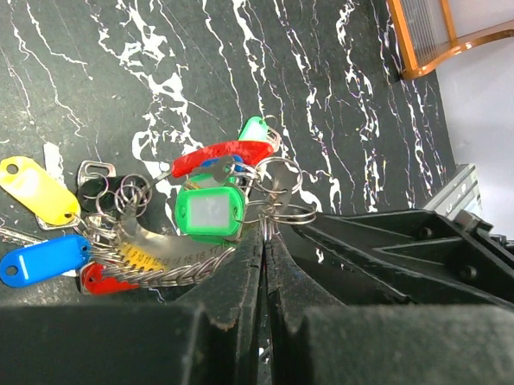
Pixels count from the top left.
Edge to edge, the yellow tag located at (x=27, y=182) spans 2.1 centimetres.
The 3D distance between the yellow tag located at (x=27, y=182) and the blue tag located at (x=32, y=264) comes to 4.7 centimetres.
